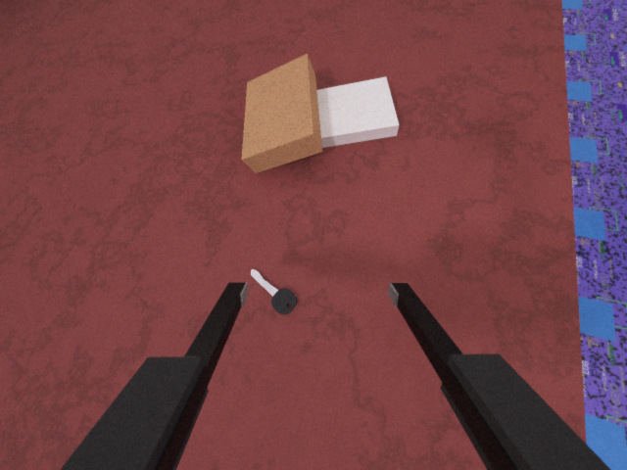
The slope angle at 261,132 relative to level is 13°.
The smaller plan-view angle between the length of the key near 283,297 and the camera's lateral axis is 41°.
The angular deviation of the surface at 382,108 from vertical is 90°.
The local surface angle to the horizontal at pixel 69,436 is 0°.
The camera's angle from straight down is 23°.
